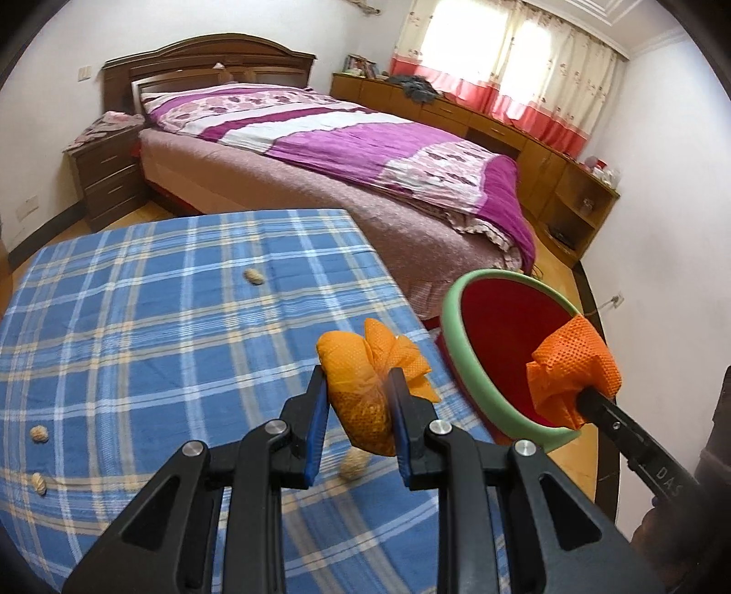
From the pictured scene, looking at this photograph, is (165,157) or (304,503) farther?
(165,157)

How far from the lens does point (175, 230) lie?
32.0 centimetres

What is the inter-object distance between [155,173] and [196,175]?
0.44 m

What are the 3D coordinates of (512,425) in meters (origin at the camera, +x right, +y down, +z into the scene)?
(0.139, 0.113, 0.214)

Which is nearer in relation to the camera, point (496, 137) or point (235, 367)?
point (235, 367)

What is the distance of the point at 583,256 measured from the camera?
1.78 m

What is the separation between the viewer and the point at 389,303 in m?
0.31

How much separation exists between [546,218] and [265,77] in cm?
284.7

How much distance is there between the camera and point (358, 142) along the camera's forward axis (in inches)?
39.46

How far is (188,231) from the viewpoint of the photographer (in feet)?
1.06

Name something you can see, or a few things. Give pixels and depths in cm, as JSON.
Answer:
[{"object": "dark wooden double bed", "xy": [320, 151], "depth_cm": 80.8}, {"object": "checked table", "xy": [137, 343], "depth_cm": 19.9}, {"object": "orange wrapper", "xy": [366, 366], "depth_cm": 11.0}]

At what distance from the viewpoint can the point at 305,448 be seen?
6.8 cm

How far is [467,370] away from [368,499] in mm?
142

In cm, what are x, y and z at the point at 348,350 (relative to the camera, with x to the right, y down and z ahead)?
(-0.5, 1.9, 11.3)

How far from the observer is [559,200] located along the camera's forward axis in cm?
196.5

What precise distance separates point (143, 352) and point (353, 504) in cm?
21.8

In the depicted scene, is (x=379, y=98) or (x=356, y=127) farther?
(x=379, y=98)

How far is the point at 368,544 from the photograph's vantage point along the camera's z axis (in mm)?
141
